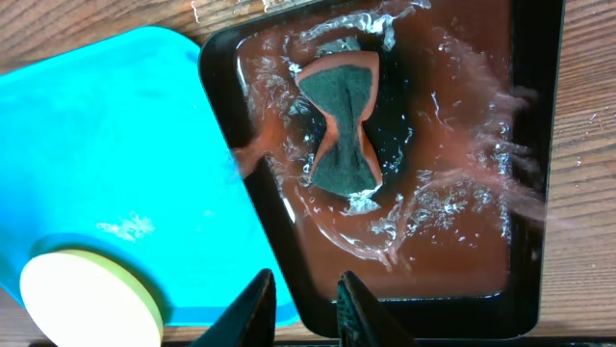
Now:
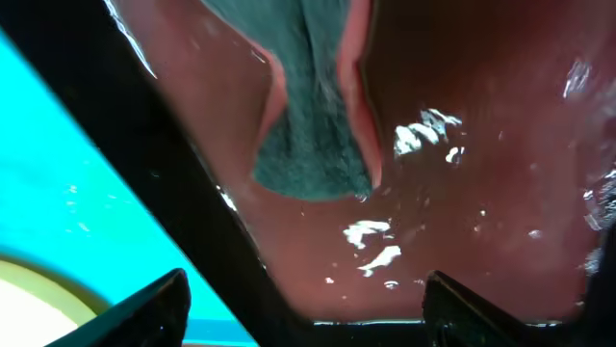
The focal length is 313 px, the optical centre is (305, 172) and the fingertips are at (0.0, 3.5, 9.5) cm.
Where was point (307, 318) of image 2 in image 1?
[324, 297]
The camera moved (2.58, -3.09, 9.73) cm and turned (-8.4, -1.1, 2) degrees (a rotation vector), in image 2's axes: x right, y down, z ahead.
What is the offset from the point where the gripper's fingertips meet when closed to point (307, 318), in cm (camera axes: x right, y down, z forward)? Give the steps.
In image 1: (324, 297)
Lens distortion: small
With the camera's turn undone = (324, 297) rotated by (8.4, 1.1, -2) degrees = (332, 246)
Parallax in y = 246 - 318 = -72 px
Pixels from centre = 246 - 172 = 74 px
Depth = (focal length * move down - pixels from centre * move ahead) / parallax = (313 * (-3.09) - 74 * 9.73) / (-72) = (-967.17 - 720.02) / (-72) = -1687.19 / (-72) = 23.4 cm
Right of the camera = (x - centre x) * depth / focal length = (307 - 305) * 23.4 / 313 = 0.1 cm
Down from the camera = (y - centre y) * depth / focal length = (318 - 172) * 23.4 / 313 = 10.9 cm
From the fingertips = (right, down, depth) - fingertips = (0.1, 10.9, 23.4) - (0.0, 3.5, 9.5) = (0.1, 7.4, 13.9) cm
If I closed now, would that point be between the fingertips? no
